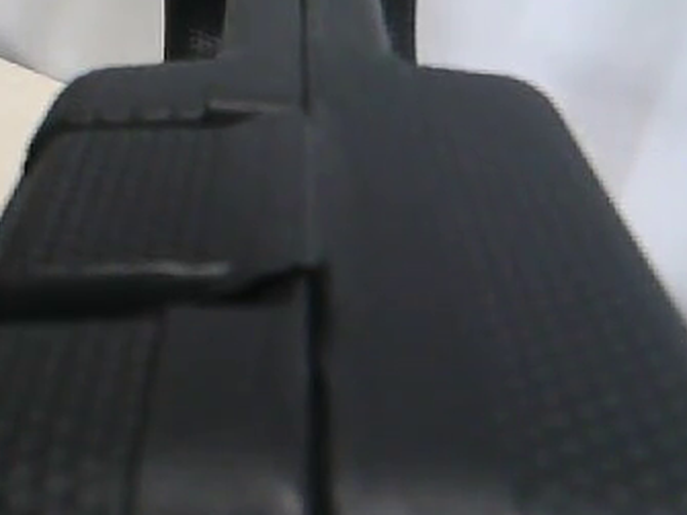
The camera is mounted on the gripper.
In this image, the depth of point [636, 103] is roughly 50 centimetres.
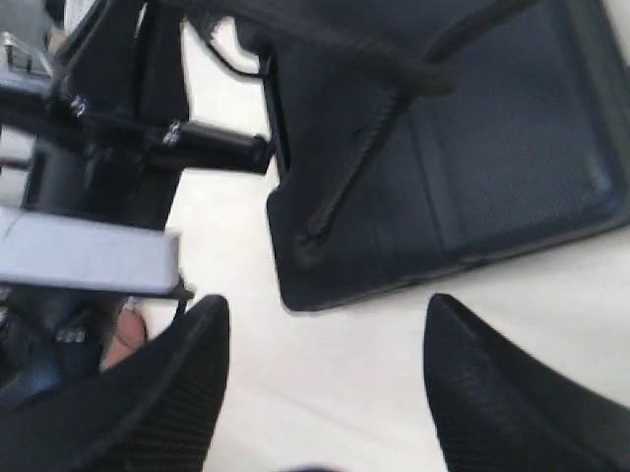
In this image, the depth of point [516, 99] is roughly 19 centimetres.
